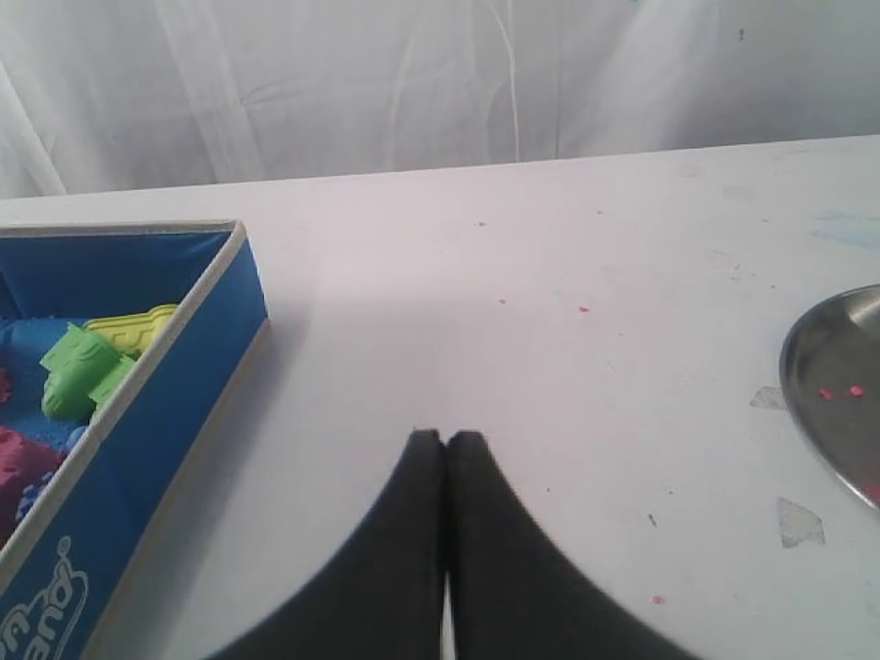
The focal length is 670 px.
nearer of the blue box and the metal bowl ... the blue box
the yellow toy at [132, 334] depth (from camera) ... 455 millimeters
